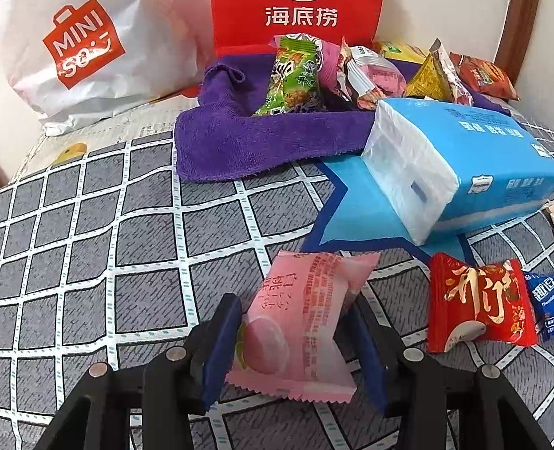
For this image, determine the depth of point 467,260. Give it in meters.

0.137 m.

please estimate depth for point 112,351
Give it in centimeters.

10.3 cm.

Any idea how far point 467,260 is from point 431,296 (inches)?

1.7 in.

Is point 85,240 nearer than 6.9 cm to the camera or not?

No.

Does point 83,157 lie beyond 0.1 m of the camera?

Yes.

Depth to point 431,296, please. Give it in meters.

0.121 m.

